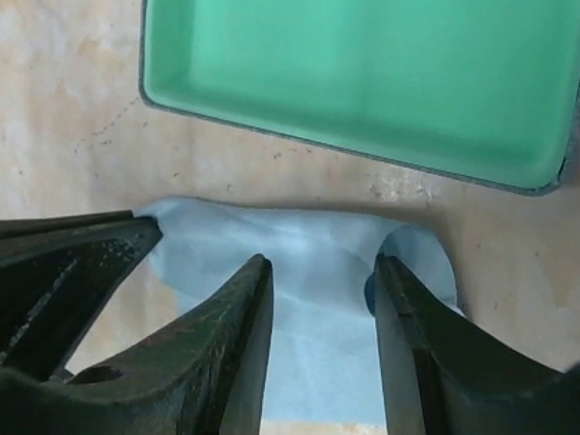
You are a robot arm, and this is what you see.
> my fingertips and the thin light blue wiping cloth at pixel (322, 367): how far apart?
6.2 cm.
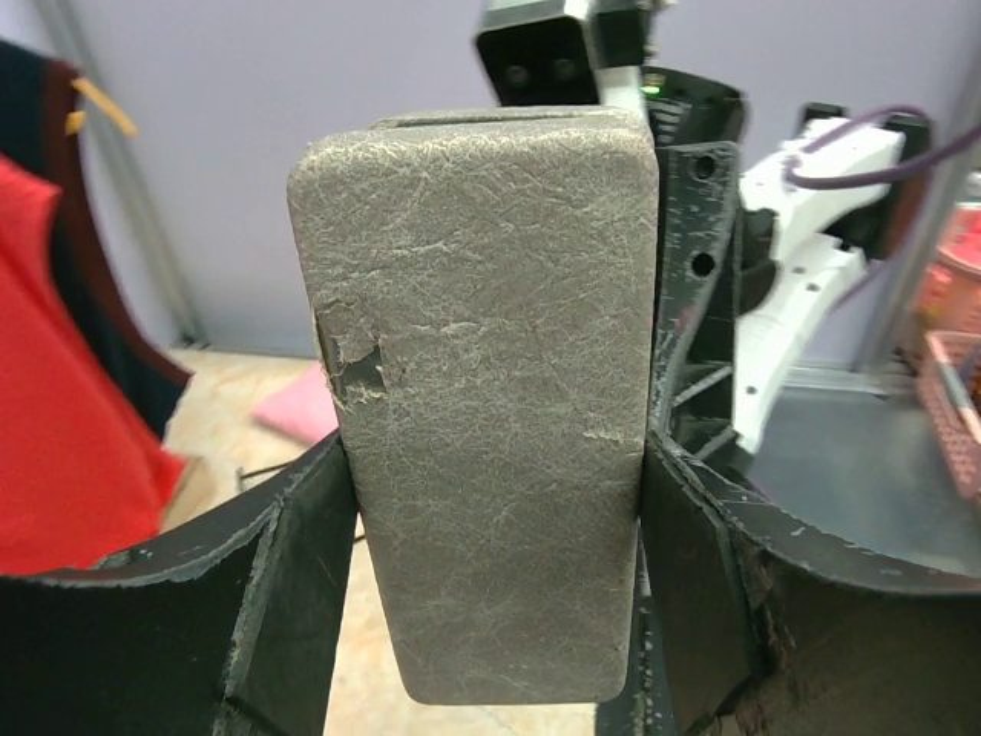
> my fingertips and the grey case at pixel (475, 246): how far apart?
5.9 cm.
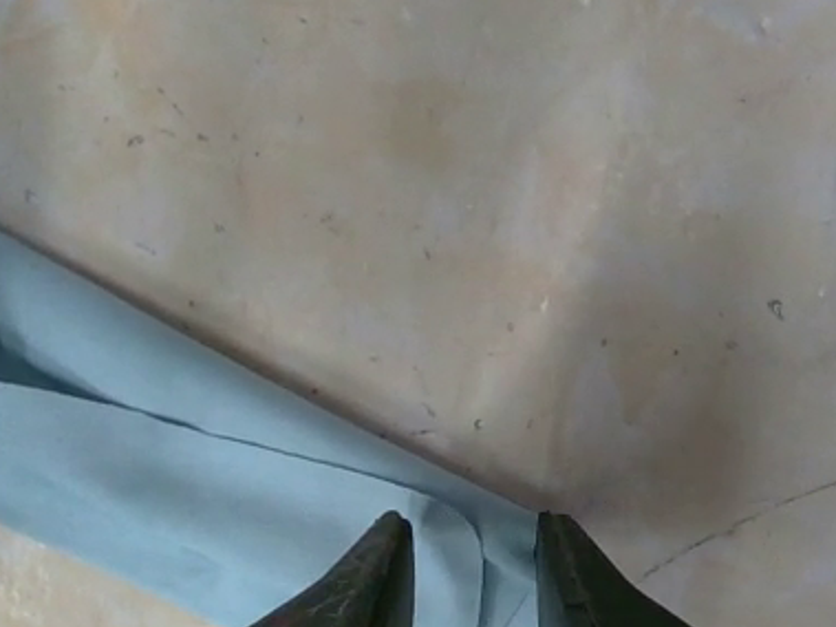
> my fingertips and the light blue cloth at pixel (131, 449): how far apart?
7.7 cm.
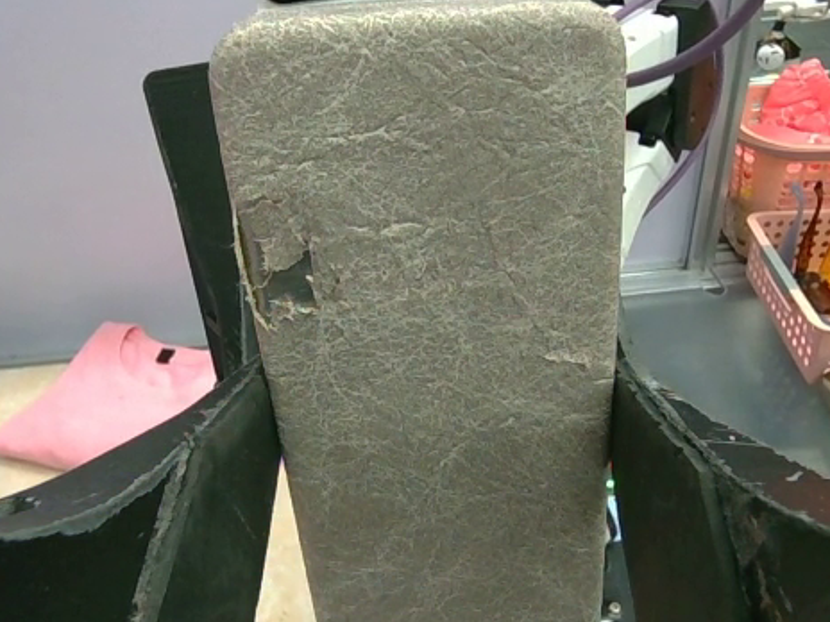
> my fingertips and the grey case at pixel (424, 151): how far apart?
5.7 cm.
